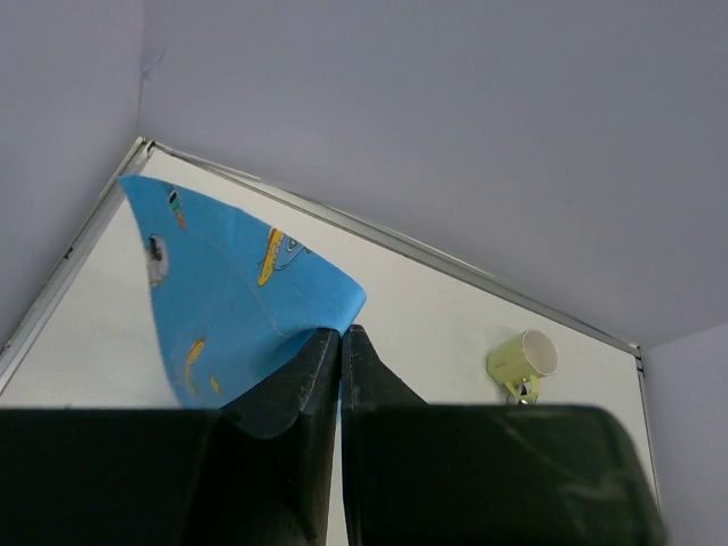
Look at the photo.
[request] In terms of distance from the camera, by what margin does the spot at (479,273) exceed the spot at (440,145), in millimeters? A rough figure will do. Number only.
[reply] 252
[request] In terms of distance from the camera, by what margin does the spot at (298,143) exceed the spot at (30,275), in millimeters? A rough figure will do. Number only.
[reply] 173
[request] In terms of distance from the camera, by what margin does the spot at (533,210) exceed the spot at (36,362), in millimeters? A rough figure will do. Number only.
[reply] 223
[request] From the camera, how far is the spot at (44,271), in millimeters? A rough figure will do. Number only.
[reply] 594
